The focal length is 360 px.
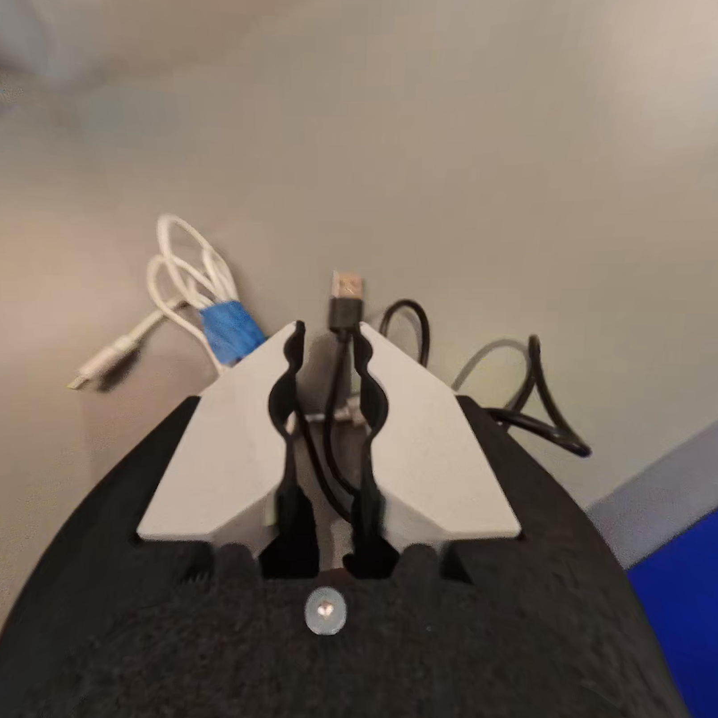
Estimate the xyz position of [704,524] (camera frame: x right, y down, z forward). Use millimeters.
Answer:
(153, 74, 173)

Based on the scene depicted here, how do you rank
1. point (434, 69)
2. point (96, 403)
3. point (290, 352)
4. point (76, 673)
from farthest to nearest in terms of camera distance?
point (434, 69) → point (96, 403) → point (290, 352) → point (76, 673)

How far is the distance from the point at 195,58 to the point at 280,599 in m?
0.23

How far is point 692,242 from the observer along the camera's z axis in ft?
0.63

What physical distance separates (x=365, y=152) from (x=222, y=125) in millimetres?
72

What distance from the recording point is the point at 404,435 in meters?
0.08

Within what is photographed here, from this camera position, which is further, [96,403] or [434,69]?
[434,69]

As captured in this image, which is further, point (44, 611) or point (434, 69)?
point (434, 69)

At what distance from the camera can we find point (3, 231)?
0.518ft

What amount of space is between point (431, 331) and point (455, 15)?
0.538ft

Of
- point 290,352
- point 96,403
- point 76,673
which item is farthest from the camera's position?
point 96,403

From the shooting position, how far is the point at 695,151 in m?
0.20

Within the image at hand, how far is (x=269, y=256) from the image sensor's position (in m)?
0.17

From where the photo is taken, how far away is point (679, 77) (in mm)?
199

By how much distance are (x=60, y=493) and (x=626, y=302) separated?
27.8 centimetres

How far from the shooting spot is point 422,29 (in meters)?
0.19

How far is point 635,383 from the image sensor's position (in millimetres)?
182

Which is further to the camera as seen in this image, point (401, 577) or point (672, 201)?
point (672, 201)

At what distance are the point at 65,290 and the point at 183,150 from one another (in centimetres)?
8.8

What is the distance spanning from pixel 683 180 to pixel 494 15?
12.7cm

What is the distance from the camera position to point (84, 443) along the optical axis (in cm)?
15.3

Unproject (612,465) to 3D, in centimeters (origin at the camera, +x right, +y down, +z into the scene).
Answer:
(11.6, 5.0, 17.7)

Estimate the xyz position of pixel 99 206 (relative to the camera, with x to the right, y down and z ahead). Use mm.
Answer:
(-125, -73, 164)
